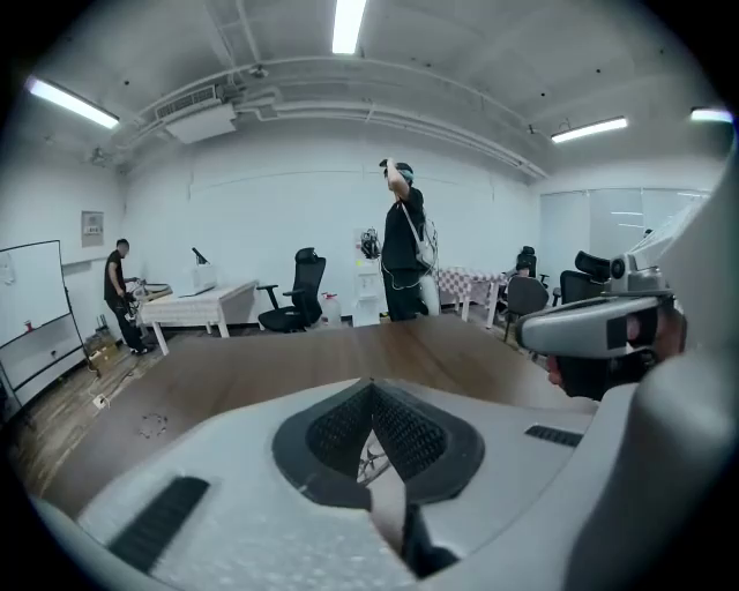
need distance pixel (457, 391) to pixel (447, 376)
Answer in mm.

Approx. 53 mm

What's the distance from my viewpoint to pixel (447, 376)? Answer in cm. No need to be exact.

Approx. 39 cm

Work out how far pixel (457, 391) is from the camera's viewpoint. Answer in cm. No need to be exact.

Approx. 34 cm

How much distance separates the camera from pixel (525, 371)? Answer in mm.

Approx. 360 mm

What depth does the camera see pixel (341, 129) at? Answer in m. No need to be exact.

Approx. 1.94 m

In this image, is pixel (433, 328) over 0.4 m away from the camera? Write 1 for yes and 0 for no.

1

